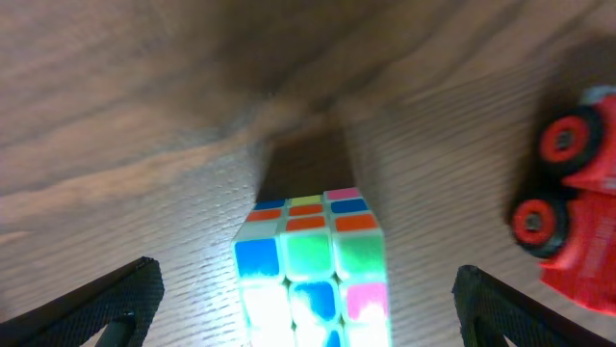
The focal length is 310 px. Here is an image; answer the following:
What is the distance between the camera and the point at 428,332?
0.602 feet

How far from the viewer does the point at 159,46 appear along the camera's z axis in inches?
6.15

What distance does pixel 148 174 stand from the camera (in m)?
0.17

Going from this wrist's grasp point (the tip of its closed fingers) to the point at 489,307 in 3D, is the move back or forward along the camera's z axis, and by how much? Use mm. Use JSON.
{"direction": "back", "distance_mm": 18}

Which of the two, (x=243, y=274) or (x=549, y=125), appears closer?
(x=243, y=274)

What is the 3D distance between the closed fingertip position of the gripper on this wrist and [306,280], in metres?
0.02

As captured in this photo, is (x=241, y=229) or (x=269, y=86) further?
(x=269, y=86)

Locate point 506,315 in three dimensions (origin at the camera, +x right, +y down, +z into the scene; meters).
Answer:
(0.046, 0.033, 0.070)

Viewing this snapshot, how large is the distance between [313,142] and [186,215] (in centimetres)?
8.0

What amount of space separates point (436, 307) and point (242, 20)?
0.625 ft

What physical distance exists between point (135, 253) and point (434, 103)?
182mm

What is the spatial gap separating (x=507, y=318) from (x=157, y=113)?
0.17 metres

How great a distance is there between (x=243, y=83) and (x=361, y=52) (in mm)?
62

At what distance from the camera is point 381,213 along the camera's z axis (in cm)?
17.2

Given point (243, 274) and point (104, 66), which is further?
point (104, 66)

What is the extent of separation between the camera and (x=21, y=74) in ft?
0.52

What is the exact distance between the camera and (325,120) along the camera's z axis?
16.4 centimetres

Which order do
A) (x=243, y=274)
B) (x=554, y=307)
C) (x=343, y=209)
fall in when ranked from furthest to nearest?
(x=554, y=307) → (x=343, y=209) → (x=243, y=274)

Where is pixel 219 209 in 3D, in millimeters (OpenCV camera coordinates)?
(-46, 20, 170)

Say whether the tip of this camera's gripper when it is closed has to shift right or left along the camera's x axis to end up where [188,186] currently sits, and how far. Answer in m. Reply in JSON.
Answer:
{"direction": "left", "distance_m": 0.063}

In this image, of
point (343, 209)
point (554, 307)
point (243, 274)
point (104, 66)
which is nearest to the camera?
point (243, 274)

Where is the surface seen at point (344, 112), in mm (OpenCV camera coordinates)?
(20, -31, 163)

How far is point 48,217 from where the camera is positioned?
16.9cm

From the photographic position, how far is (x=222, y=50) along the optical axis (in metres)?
0.16

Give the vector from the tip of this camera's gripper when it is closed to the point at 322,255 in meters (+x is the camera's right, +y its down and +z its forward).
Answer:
(0.007, -0.004, 0.020)

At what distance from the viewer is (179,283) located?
0.578 feet

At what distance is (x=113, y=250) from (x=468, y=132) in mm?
204
